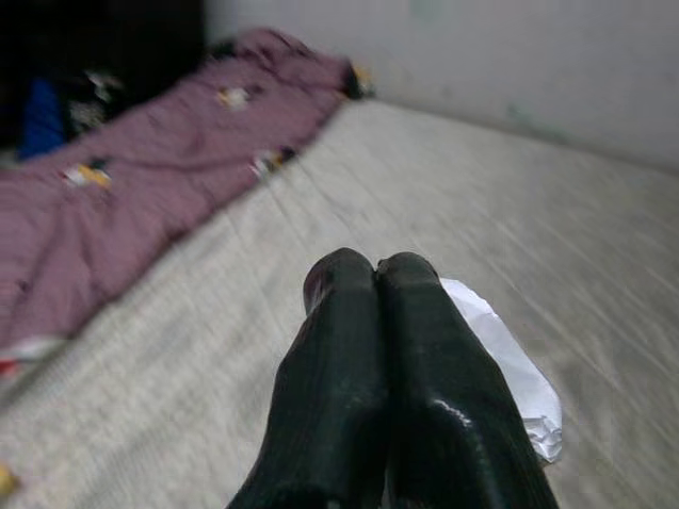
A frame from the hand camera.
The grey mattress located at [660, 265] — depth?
765 millimetres

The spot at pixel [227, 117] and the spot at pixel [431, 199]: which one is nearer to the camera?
The spot at pixel [431, 199]

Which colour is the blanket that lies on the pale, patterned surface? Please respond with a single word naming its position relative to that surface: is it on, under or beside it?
On

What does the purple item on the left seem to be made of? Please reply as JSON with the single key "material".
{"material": "fabric"}

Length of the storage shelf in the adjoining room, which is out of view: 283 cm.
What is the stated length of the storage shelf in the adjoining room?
The stated length of the storage shelf is 283 cm.

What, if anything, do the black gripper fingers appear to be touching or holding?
The gripper fingers appear to be closed together near a crumpled white item, and it is not clear that they are holding it.

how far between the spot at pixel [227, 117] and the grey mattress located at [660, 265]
922 millimetres

